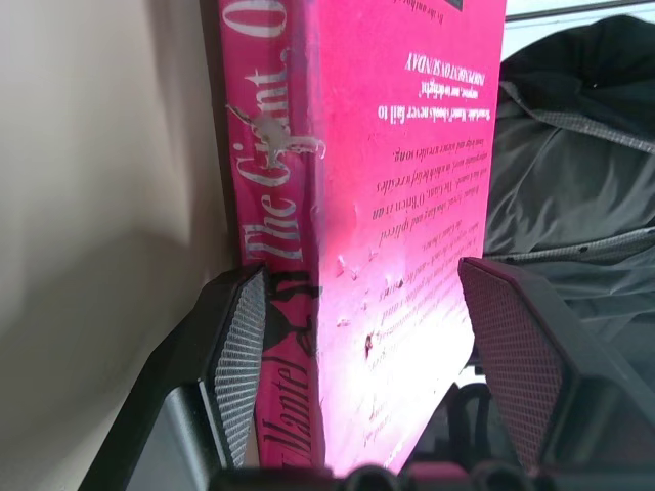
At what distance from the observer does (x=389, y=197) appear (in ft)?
0.387

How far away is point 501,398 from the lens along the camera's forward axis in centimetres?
8.5

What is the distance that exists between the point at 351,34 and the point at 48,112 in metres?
0.060

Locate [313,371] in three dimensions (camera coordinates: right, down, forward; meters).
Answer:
(-0.003, 0.032, 0.102)

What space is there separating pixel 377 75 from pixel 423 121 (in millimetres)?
36

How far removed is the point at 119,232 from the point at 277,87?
4.3 centimetres

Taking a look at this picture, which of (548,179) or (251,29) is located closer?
(251,29)

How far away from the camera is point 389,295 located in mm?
131

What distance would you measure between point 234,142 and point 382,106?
39 mm

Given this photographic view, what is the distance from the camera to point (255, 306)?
0.092 metres

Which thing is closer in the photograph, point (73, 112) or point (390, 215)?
point (73, 112)

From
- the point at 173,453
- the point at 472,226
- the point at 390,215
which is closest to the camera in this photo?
the point at 173,453

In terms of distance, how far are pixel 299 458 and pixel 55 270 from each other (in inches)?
3.31

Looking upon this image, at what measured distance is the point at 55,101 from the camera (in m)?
0.068

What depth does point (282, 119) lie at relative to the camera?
84 millimetres

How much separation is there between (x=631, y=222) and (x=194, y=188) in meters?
0.631

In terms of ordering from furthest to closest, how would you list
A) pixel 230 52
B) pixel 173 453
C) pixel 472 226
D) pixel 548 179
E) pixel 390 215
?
pixel 548 179
pixel 472 226
pixel 390 215
pixel 230 52
pixel 173 453

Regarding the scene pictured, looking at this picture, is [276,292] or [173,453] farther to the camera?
[276,292]

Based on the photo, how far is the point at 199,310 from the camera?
78 millimetres

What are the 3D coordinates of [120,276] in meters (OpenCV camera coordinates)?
(-0.041, 0.006, 0.080)

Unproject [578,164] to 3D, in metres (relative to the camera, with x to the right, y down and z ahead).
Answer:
(0.338, -0.112, 0.537)

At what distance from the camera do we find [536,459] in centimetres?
7.1

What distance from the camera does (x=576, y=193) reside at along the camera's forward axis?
54.1cm
